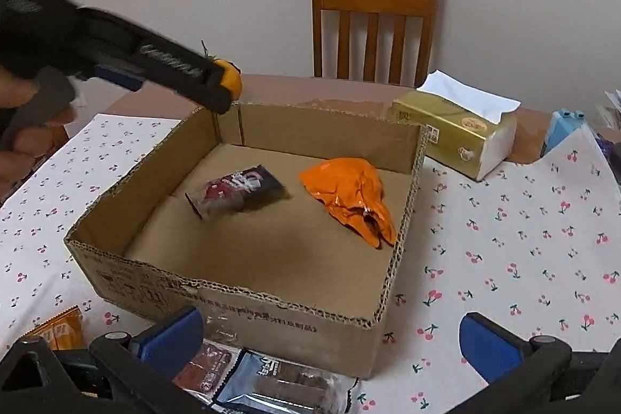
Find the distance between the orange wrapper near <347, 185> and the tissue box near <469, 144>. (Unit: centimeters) 15.2
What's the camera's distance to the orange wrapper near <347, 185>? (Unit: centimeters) 37.7
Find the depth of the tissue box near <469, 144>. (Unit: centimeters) 41.8
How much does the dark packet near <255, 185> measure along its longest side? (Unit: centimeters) 9.0
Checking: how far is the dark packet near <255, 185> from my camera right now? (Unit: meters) 0.383
